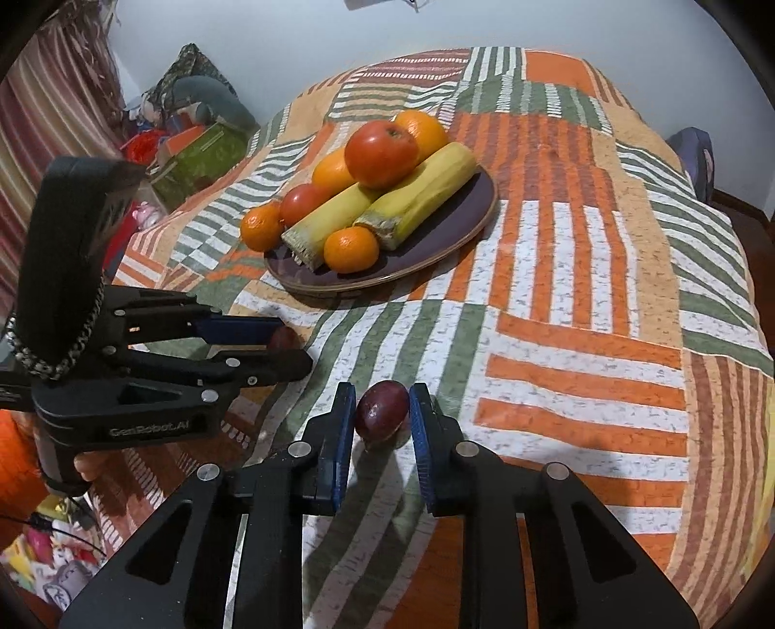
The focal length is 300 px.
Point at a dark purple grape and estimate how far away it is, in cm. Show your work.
Pixel: (382, 411)
Edge pixels: (367, 390), (397, 432)
Span in pixels = √((397 - 367)² + (432 - 390)²) = 52 px
True span ≈ 2.1 cm
Depth = focal length · true span / span in pixels = 300 · 2.1 / 52 = 12.1 cm
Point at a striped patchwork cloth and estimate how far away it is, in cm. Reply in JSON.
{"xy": [581, 309], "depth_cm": 13.3}
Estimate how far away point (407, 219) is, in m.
0.184
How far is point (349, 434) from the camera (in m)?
0.095
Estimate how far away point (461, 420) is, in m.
0.123
